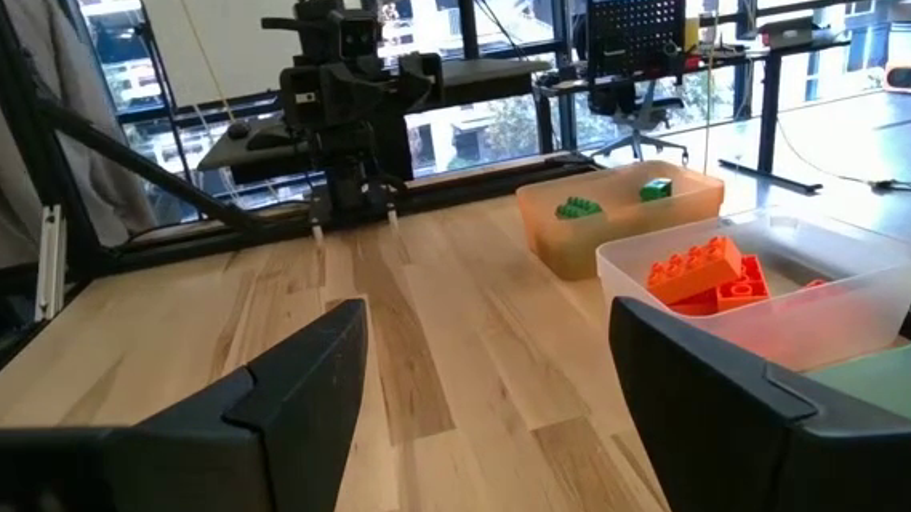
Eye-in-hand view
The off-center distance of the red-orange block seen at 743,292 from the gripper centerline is 19.7 centimeters right.
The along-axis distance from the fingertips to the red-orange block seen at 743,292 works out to 22.7 centimeters.
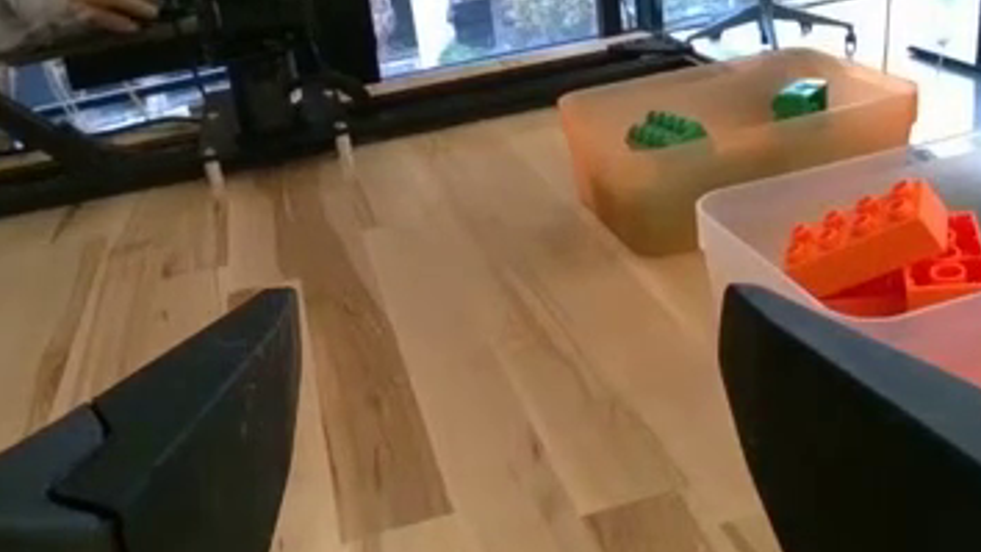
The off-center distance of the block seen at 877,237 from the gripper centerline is 17.0 centimeters right.
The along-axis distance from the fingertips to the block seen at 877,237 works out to 23.9 centimeters.
